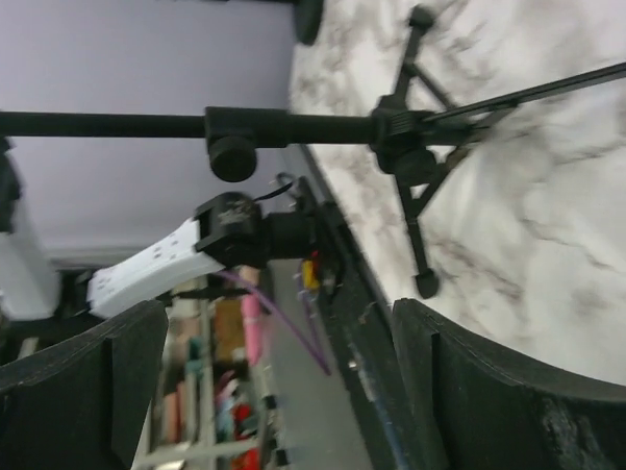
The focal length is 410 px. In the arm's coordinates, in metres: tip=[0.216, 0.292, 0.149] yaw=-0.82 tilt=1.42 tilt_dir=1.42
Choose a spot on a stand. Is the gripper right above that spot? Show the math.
Stand: at (398, 132)
Spot straight below the gripper: (576, 293)
Offset right in the picture: about -0.035 m
Offset up in the picture: about 0.079 m
Picture right, in the arm's axes = (cos(yaw), sin(yaw)) = (cos(-0.82), sin(-0.82)) = (0.682, -0.731)
Picture up, in the arm's axes = (-sin(yaw), cos(yaw)) = (0.731, 0.682)
Move = offset right * picture right + offset up * picture up = -0.035 * (0.682, -0.731) + 0.079 * (0.731, 0.682) = (0.034, 0.079) m
Target = tip + move = (0.216, 0.292) + (0.034, 0.079) = (0.250, 0.371) m
Length of the move = sqrt(0.034^2 + 0.079^2) = 0.086 m
Lined up (within 0.02 m)? 0.086 >= 0.02, so no
